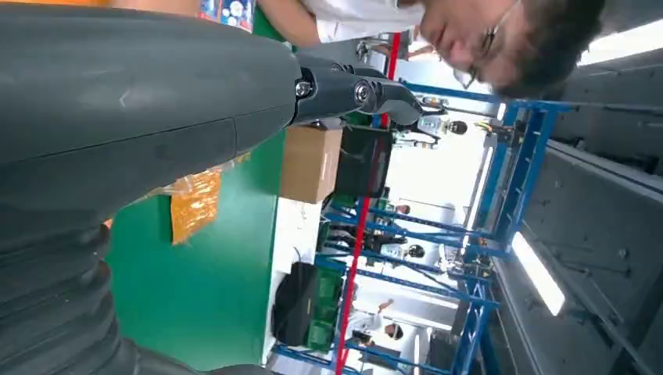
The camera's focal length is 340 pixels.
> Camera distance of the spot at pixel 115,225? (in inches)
Approximately 15.7 in.
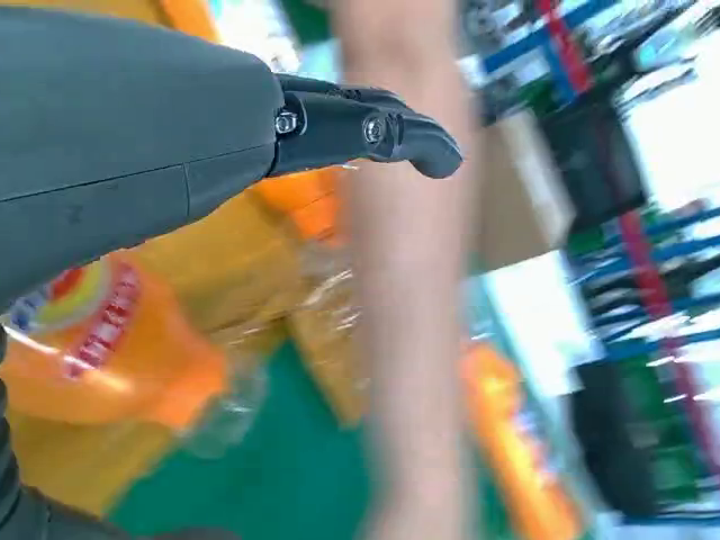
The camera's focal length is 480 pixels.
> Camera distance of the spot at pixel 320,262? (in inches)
Approximately 16.3 in.
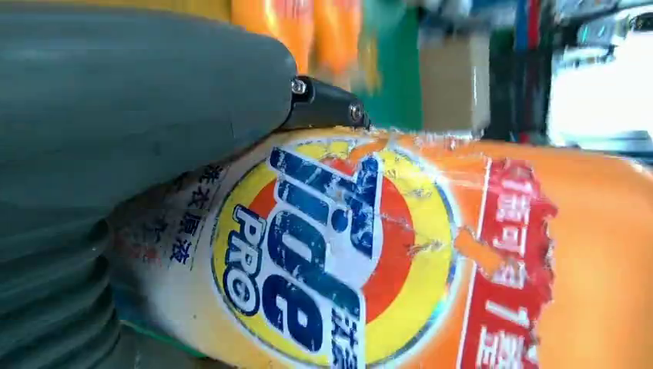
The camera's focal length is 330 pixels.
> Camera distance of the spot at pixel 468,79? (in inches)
Approximately 26.1 in.
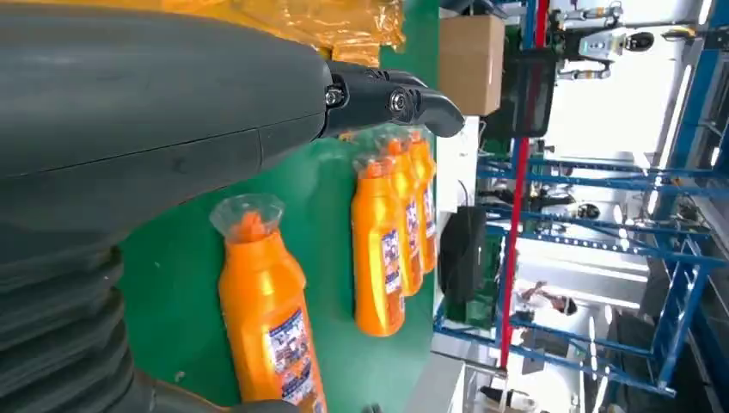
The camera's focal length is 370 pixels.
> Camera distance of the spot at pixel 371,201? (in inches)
Approximately 19.4 in.
